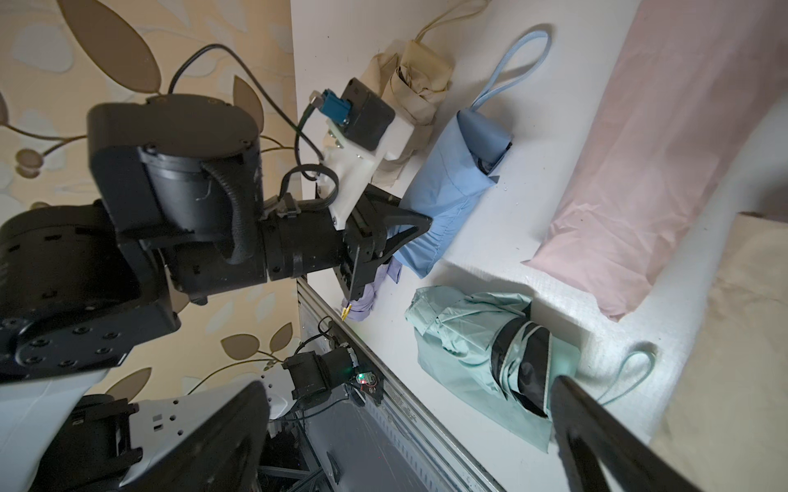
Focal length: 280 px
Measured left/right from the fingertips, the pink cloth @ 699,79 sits 14.4 centimeters right.
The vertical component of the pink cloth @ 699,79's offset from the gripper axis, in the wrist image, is 9.4 centimeters up.
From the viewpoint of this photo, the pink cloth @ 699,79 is 13.4 centimeters away.
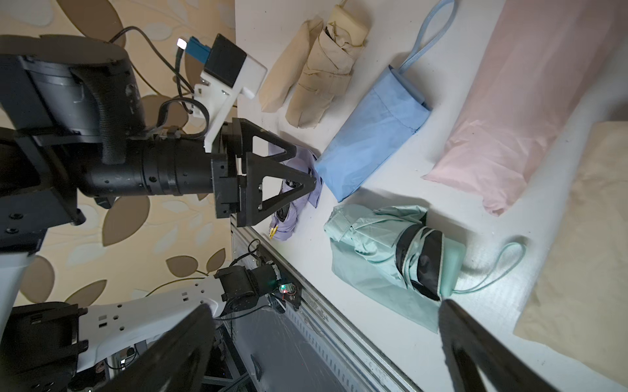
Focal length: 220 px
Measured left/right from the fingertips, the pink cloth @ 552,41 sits 15.2 centimeters right.
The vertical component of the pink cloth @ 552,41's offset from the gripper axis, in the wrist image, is 10.6 centimeters up.
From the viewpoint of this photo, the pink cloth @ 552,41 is 14.4 centimeters away.
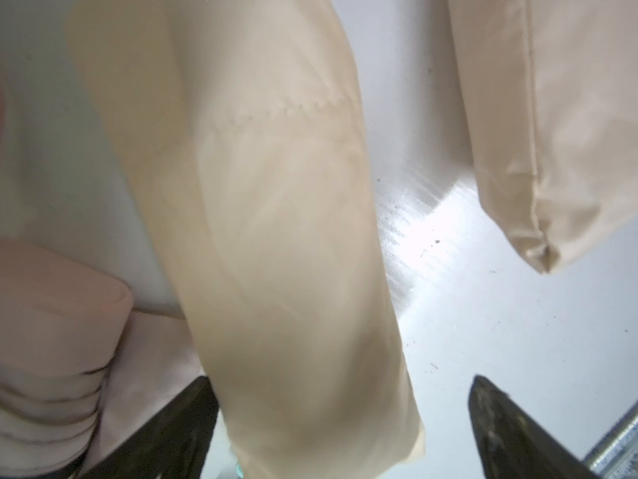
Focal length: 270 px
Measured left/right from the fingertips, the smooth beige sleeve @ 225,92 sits 2.7 centimeters left.
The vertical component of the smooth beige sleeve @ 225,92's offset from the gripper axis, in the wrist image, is 8.8 centimeters up.
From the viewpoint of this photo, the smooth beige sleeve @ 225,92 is 6.2 centimeters away.
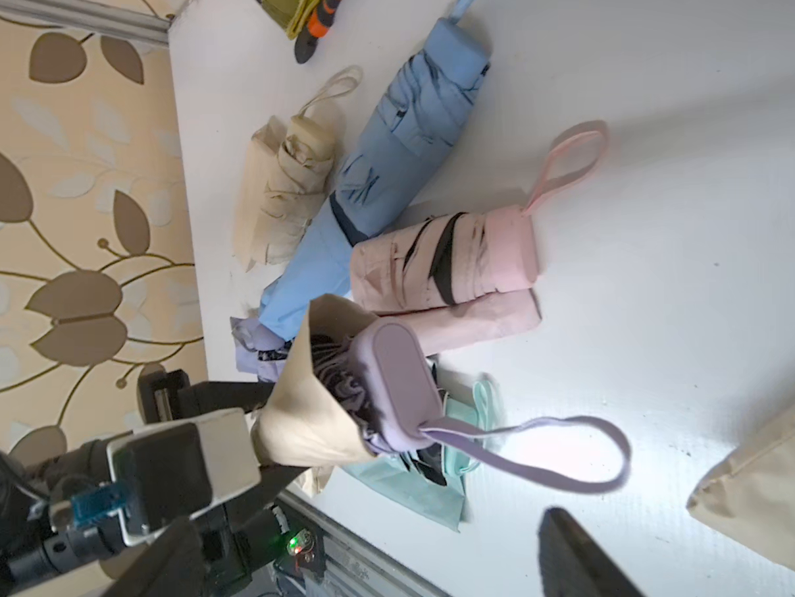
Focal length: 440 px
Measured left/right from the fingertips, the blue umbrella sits 4.6 centimeters right.
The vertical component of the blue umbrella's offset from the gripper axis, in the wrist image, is 5.5 centimeters up.
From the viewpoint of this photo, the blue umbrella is 32.7 centimeters away.
